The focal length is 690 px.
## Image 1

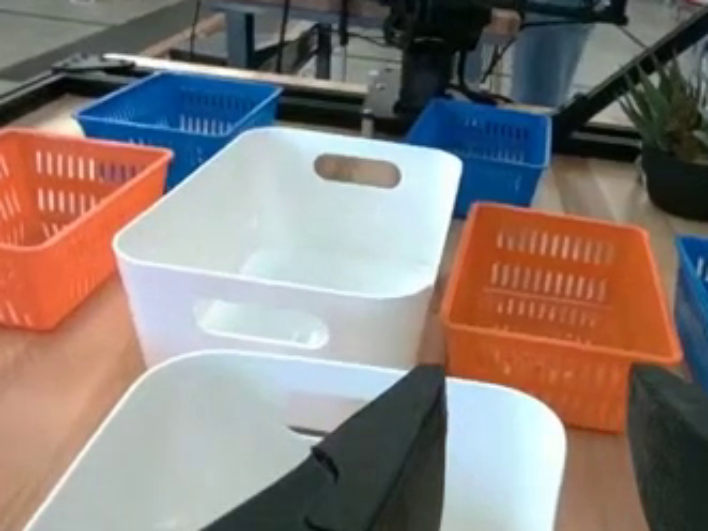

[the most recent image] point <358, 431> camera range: 81 millimetres
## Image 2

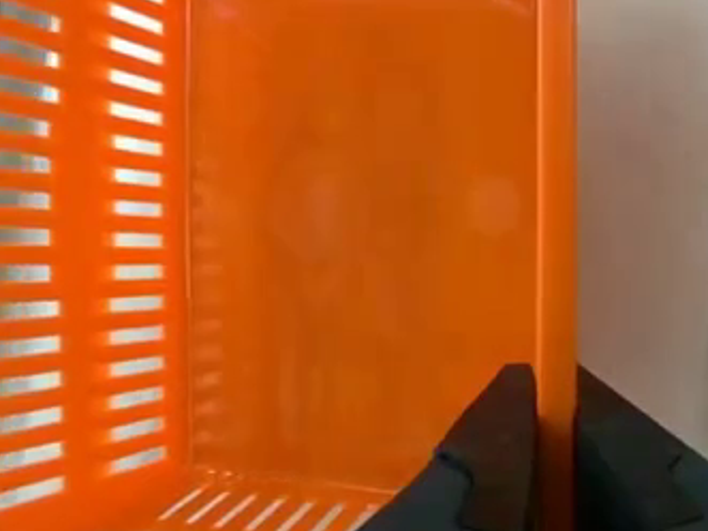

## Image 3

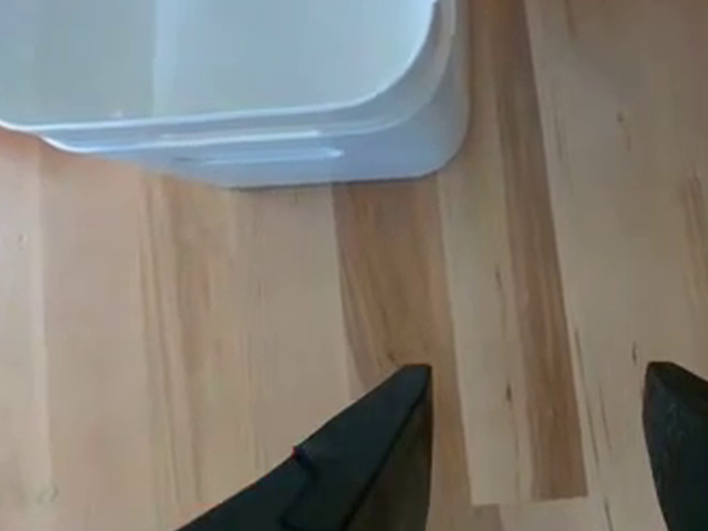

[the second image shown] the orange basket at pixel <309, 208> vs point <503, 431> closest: point <503, 431>
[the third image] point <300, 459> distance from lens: 75 millimetres
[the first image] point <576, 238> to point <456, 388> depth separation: 196 millimetres
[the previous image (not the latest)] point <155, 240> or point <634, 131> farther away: point <155, 240>
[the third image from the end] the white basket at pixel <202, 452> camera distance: 252 millimetres
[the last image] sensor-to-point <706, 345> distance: 240 millimetres
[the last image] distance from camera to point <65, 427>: 321 millimetres
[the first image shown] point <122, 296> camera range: 437 millimetres
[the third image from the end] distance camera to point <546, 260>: 439 millimetres
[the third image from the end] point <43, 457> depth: 320 millimetres
